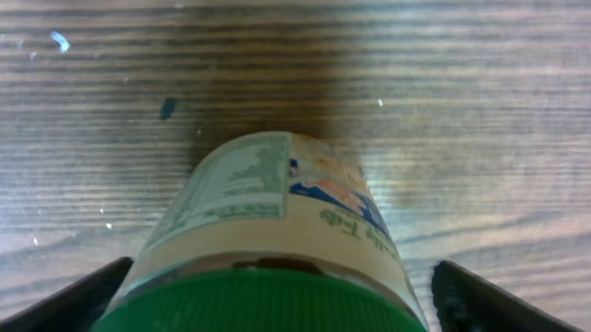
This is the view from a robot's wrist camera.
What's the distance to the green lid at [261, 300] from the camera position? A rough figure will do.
The depth is 4 cm.
